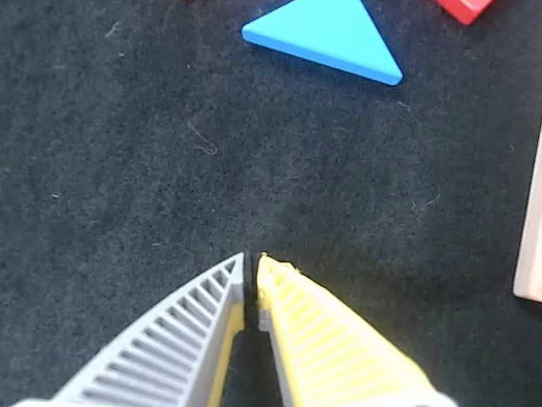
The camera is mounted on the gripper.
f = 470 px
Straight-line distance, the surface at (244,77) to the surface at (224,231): 2 inches.
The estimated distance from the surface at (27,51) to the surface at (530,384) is 7 inches.
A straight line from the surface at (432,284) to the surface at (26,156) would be 5 inches long.
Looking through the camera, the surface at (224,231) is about 5 inches away.
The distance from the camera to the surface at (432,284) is 5 inches.
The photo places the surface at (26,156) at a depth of 6 inches.
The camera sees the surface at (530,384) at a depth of 5 inches.
